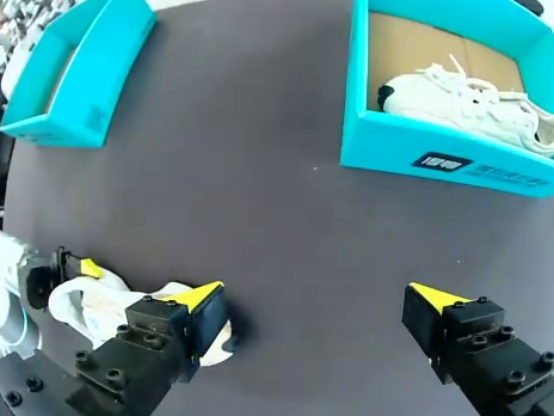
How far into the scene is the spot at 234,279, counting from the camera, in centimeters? approx. 31 centimeters
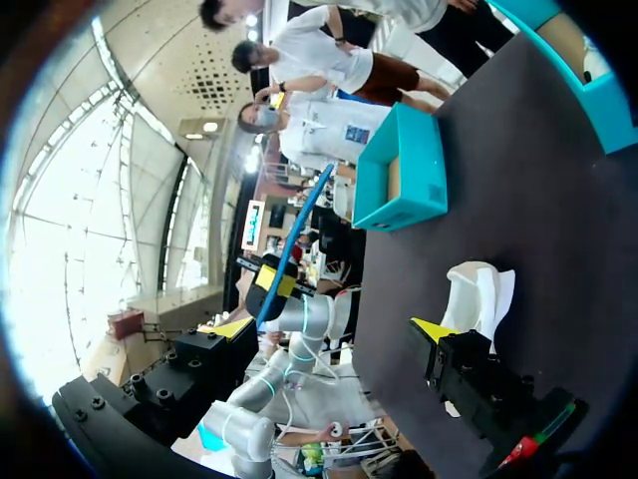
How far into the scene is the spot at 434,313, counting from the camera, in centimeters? approx. 45 centimeters
